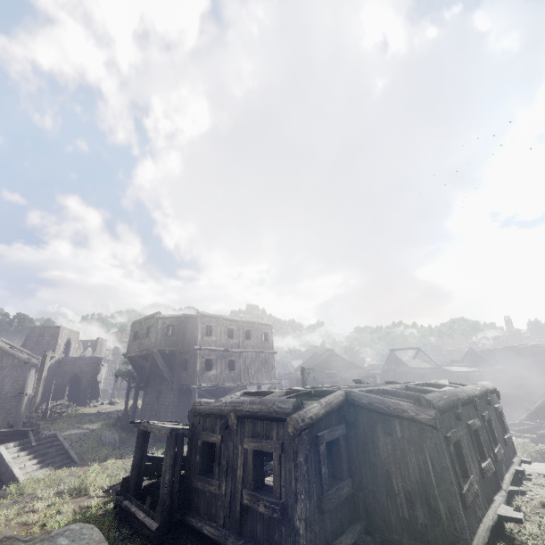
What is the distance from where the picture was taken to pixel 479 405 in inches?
393

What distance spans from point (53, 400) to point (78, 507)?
3955 cm

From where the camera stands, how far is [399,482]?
6.79m

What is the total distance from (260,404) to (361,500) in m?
3.51

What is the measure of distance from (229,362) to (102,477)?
16.8 m

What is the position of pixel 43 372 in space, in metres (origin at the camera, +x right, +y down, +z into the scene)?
(-13.90, 6.18, 17.34)

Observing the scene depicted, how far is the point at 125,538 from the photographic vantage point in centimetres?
808

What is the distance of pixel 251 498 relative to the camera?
6806mm

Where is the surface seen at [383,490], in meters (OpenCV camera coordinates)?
(2.77, 5.45, 6.98)

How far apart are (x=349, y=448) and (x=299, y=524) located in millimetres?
2472

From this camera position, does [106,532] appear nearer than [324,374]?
Yes

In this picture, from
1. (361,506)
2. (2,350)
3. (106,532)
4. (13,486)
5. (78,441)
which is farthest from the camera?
(2,350)

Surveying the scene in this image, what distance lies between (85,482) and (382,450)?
12.6 m

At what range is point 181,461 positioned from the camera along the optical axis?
892 centimetres

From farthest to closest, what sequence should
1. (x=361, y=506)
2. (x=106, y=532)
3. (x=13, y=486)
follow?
(x=13, y=486)
(x=106, y=532)
(x=361, y=506)

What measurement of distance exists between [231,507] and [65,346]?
2043 inches

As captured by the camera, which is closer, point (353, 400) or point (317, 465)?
point (317, 465)

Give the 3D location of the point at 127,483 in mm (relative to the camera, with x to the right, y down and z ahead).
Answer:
(-5270, 7739, 10281)

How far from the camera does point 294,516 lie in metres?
5.96

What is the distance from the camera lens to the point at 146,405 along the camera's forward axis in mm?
24621

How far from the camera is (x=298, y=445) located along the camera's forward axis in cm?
643

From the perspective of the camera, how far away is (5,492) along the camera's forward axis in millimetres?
12164
